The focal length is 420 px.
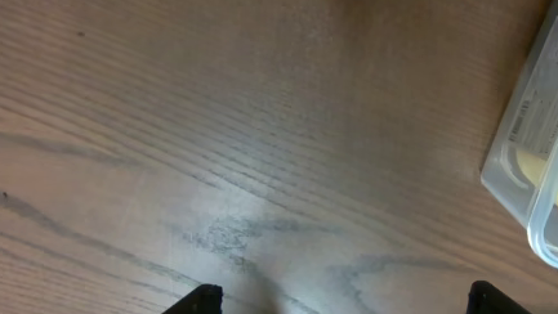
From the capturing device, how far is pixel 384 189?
0.28 m

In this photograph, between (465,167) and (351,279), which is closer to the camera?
(465,167)

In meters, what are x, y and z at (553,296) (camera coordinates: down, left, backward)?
(0.107, -0.209, -0.293)

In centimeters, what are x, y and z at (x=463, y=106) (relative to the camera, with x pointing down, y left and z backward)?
(-3.4, -12.3, -26.6)

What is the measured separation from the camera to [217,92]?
277mm

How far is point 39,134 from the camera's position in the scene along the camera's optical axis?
293 mm

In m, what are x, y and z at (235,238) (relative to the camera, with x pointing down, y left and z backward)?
(0.057, 0.029, -0.300)

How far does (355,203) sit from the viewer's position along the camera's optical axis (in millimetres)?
288

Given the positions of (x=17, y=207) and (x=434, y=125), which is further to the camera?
(x=17, y=207)

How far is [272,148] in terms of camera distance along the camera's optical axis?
28.3 cm

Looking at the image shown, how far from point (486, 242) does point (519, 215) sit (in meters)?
0.10

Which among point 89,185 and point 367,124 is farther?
point 89,185

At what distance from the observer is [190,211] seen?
0.30 metres

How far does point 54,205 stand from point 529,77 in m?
0.32

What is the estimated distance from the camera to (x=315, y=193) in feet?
0.94

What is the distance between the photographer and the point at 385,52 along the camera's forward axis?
0.26 metres

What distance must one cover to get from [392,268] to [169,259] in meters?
0.16

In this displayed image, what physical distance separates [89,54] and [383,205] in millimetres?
214

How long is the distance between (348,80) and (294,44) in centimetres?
4.1

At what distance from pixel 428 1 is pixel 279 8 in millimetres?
94

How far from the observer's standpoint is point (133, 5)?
10.60 inches
